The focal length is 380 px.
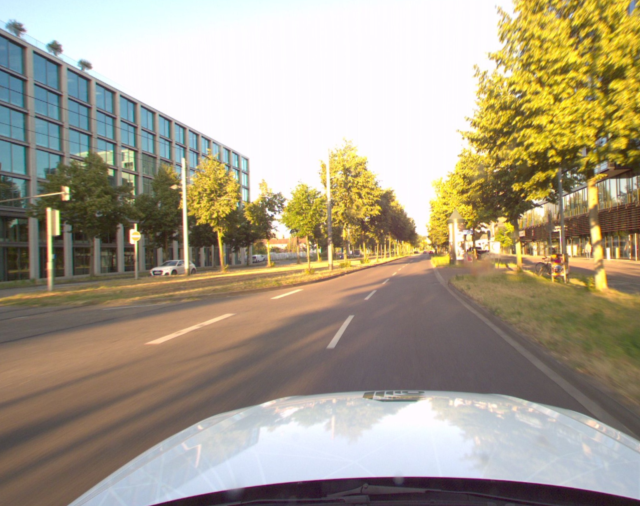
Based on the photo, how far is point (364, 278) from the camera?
21290 millimetres

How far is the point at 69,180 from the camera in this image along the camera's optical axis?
37.5 m

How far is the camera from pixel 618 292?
10311 millimetres

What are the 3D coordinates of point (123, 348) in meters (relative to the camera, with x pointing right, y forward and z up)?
(-3.07, 6.81, -1.52)

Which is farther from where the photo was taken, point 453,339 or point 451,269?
point 451,269

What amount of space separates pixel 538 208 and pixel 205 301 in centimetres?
1488

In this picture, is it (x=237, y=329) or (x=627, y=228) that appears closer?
(x=237, y=329)

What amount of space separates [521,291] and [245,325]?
8184mm

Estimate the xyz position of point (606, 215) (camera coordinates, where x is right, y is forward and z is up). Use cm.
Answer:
(2902, 3348, 368)

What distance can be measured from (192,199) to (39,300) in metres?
20.3

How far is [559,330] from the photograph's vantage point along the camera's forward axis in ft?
16.2

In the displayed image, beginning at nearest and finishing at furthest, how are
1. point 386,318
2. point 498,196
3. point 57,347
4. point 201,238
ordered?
point 57,347 → point 386,318 → point 498,196 → point 201,238

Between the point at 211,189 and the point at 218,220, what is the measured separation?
273 cm

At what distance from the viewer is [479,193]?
19.5 m

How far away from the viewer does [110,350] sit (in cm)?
677

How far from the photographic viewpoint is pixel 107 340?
24.8ft

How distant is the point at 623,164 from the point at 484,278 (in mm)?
7753

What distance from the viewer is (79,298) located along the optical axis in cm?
1497

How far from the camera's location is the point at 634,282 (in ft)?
45.1

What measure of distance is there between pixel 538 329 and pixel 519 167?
7.17 metres

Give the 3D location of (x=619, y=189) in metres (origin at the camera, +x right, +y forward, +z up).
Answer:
(28.18, 30.88, 5.89)

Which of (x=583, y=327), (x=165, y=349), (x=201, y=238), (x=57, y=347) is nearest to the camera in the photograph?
(x=583, y=327)
